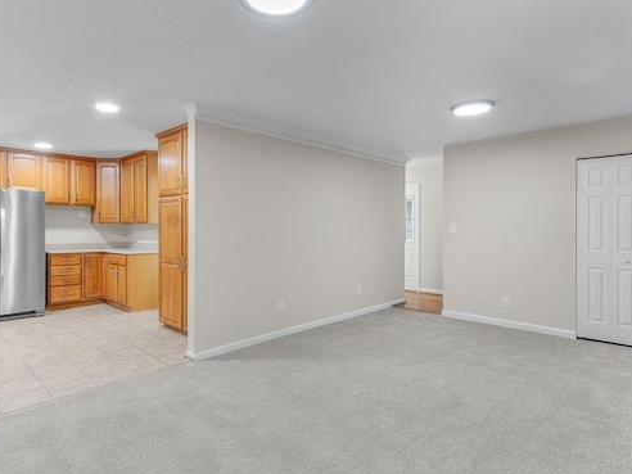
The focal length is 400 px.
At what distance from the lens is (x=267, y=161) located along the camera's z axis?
442 centimetres

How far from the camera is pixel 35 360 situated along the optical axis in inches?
142

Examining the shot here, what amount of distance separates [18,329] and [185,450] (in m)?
3.81

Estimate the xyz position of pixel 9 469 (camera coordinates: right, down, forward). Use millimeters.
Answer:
(-1594, 1209, 1978)

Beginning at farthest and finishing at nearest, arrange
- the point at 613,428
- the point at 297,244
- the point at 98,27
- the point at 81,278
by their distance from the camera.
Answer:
the point at 81,278, the point at 297,244, the point at 613,428, the point at 98,27

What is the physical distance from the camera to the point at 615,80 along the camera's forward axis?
10.4 feet

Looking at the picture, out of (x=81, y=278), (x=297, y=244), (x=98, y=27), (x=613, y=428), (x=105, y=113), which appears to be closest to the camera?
(x=98, y=27)

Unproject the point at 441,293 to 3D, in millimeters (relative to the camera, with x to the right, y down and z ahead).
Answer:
(2349, 1065, 7669)

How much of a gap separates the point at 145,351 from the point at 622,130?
5.42 metres

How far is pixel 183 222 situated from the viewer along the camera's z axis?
4.19m

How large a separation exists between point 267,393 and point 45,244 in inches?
196

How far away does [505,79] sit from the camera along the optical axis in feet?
10.2

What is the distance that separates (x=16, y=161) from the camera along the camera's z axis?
5.46m

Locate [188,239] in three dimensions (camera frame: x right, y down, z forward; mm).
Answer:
(-1329, 25, 4030)

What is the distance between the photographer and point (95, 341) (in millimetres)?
4258

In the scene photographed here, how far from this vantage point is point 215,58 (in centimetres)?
260

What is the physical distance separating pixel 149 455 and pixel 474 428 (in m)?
1.94

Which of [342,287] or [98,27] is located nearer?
[98,27]

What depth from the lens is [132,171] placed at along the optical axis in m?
6.10

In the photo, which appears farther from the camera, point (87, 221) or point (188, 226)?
point (87, 221)

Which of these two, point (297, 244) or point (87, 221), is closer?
point (297, 244)

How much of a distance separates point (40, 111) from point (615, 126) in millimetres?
5857

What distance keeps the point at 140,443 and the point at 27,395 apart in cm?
130
